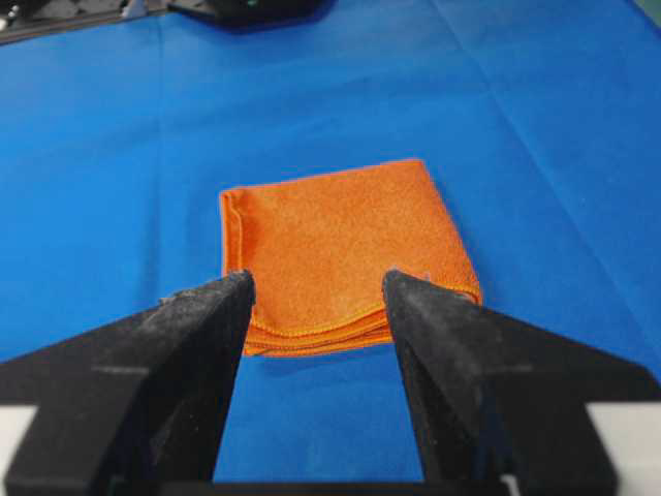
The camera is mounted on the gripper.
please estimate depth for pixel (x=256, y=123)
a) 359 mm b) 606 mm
b
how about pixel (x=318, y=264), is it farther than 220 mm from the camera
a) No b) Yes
b
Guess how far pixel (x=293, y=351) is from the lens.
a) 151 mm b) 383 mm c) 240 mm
b
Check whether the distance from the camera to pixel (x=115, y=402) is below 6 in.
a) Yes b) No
a
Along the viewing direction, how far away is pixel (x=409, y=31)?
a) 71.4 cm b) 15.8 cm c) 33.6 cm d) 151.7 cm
a
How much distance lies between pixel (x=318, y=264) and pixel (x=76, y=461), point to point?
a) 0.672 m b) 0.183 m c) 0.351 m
c
